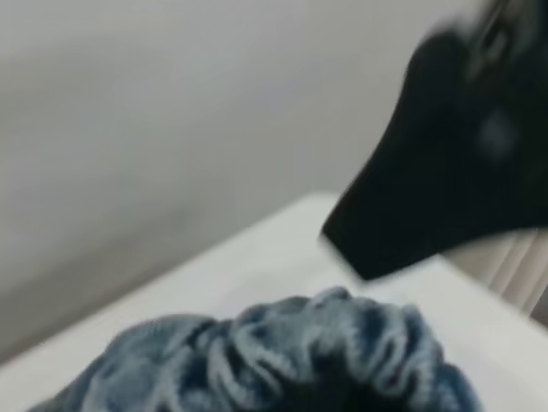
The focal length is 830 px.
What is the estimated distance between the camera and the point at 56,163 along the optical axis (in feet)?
1.511

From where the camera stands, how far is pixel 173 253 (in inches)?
23.75

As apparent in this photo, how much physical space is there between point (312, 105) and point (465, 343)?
0.257 m

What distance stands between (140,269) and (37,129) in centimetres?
17.0

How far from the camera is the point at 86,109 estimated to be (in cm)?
45.6

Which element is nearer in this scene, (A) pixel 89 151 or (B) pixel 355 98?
(A) pixel 89 151

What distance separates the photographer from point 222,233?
642mm

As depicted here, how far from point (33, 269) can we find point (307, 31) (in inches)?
9.77

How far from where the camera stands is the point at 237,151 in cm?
59.6

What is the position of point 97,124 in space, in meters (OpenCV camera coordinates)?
(-0.099, -0.046, 0.469)

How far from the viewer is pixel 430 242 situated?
0.222 meters

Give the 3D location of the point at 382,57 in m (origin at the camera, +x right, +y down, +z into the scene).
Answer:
(0.090, -0.123, 0.694)

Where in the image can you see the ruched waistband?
(284, 348)

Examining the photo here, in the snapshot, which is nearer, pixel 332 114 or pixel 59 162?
pixel 59 162

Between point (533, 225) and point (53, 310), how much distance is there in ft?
1.252

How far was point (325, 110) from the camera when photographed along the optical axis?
2.189ft

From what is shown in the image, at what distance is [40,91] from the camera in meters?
0.424

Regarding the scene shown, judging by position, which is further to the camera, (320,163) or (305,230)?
(320,163)
